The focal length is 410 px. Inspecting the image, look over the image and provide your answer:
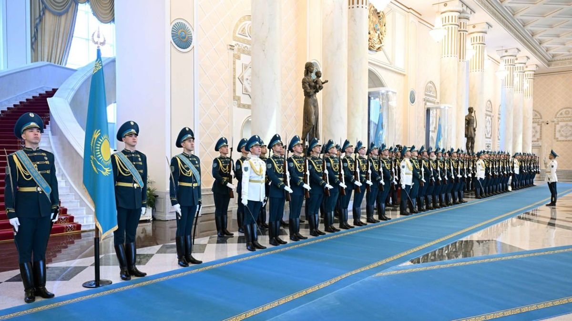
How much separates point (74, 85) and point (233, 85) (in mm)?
3457

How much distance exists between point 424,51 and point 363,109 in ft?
25.0

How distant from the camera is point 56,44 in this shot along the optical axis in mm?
10695

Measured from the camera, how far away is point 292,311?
2957 millimetres

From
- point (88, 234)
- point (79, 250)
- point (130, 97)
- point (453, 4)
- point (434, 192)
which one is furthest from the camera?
point (453, 4)

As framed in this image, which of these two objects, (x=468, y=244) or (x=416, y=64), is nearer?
(x=468, y=244)

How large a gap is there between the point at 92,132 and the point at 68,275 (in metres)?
1.40

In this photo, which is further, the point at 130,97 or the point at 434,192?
the point at 434,192

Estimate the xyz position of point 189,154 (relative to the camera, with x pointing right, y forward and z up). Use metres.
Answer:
(-1.01, 4.30, 0.07)

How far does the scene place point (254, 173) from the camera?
4980mm

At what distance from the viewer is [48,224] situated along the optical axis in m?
3.39

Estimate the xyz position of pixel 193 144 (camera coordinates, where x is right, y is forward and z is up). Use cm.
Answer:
(-97, 428, 17)

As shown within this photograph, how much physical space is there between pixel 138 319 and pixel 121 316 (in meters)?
0.14

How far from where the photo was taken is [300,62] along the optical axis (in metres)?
10.5

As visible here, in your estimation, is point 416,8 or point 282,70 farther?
point 416,8

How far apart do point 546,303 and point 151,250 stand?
3.99m

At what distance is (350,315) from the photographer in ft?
9.43

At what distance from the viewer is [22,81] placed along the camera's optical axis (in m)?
9.89

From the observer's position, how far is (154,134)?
7.29m

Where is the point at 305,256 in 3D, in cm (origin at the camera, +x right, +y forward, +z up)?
(22, 462, -109)

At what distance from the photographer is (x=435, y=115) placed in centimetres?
1470

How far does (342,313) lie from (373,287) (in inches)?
27.0

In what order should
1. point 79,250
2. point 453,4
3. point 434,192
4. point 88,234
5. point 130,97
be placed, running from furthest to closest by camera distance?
point 453,4 > point 434,192 > point 130,97 > point 88,234 > point 79,250
